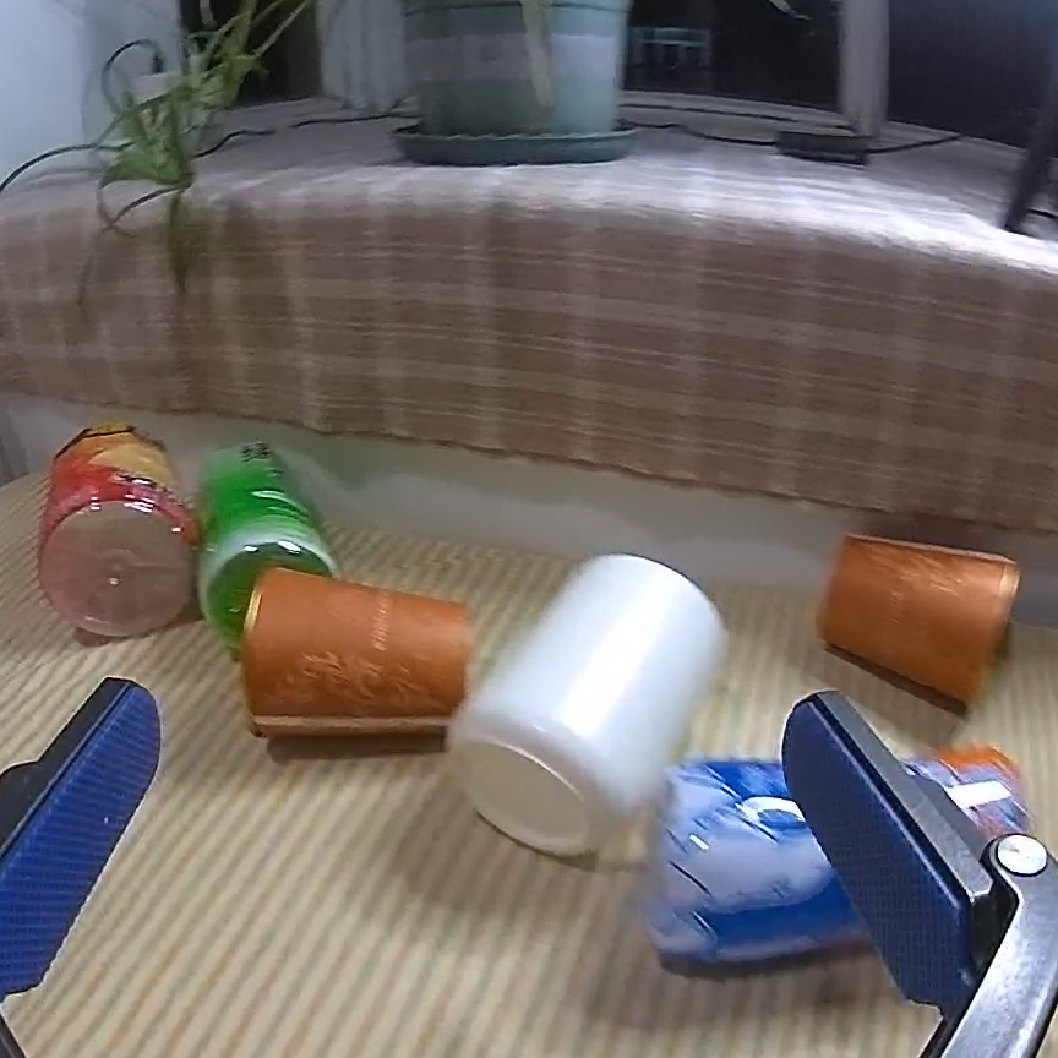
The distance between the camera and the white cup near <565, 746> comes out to 22 centimetres.
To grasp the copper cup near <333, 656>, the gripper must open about 6 centimetres.
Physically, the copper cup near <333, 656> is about 9 centimetres in length.
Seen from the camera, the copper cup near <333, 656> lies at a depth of 27 centimetres.
